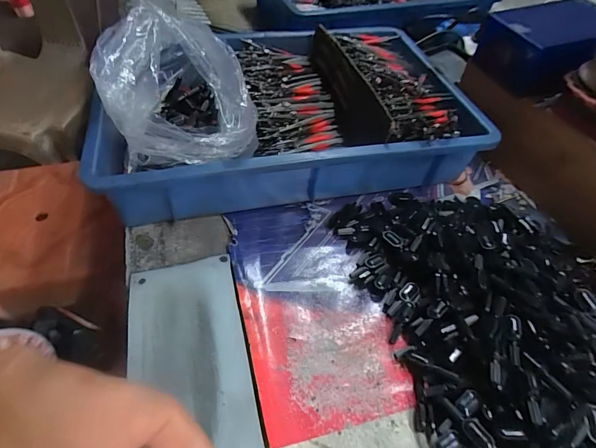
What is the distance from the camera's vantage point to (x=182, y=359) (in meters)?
0.300

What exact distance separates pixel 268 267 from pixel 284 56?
1.062 feet

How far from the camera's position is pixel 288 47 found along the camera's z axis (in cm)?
55.1

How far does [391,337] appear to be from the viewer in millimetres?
334

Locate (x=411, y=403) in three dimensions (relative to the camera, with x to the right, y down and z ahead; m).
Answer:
(0.092, 0.145, 0.301)

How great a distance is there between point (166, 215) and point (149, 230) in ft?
0.080

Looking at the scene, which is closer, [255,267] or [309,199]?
[255,267]

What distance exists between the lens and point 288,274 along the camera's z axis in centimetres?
37.2

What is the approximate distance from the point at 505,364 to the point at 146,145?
13.86 inches

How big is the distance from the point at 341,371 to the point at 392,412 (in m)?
0.049

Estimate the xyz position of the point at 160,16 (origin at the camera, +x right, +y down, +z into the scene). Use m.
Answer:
(-0.156, -0.236, 0.422)

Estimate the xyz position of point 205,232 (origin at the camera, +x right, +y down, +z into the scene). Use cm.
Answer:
(-9.8, 0.9, 39.5)

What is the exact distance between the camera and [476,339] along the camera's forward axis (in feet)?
1.007

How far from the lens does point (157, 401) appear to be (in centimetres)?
19.9

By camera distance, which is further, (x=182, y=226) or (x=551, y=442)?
(x=182, y=226)

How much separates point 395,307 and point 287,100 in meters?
0.275

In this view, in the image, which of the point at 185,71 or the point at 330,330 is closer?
the point at 330,330

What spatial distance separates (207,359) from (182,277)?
0.085m

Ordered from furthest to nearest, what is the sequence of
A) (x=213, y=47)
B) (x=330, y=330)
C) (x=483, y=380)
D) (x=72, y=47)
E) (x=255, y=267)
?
(x=72, y=47) → (x=213, y=47) → (x=255, y=267) → (x=330, y=330) → (x=483, y=380)

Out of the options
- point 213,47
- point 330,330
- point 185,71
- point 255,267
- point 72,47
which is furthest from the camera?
point 72,47

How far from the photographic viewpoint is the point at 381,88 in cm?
43.8

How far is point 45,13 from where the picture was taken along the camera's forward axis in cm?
109.3

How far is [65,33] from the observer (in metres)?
1.082
